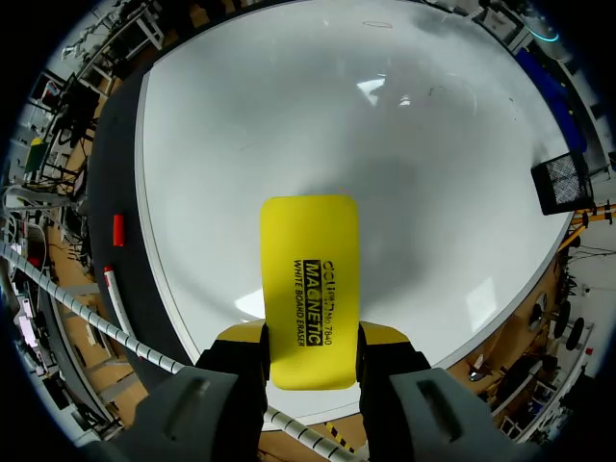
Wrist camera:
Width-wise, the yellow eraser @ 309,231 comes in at 4.3 centimeters.
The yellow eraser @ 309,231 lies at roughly 9.0 centimeters from the camera.
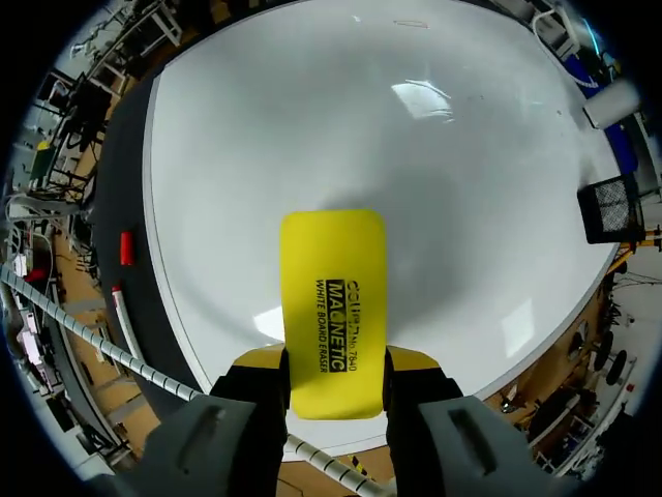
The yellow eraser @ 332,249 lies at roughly 8.9 centimeters from the camera.
